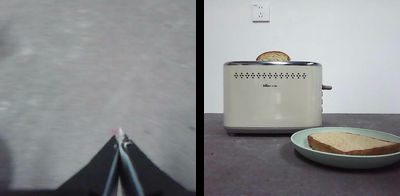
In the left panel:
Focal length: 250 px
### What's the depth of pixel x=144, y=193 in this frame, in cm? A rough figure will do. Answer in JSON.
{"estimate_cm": 8}

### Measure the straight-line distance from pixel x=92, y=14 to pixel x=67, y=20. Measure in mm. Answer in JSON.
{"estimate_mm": 55}

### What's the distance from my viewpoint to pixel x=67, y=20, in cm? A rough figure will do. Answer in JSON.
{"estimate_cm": 54}

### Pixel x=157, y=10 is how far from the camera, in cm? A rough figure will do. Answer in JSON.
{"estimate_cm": 52}

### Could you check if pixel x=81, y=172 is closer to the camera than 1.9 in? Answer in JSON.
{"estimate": false}

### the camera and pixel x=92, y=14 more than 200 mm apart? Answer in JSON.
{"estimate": true}

